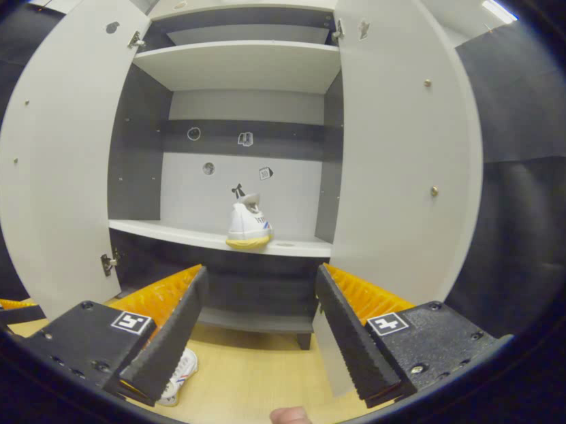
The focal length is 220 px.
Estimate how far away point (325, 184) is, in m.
0.536
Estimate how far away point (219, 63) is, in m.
0.468
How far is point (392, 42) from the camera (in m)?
0.158
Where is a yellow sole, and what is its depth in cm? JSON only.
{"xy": [254, 243], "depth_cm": 30.8}
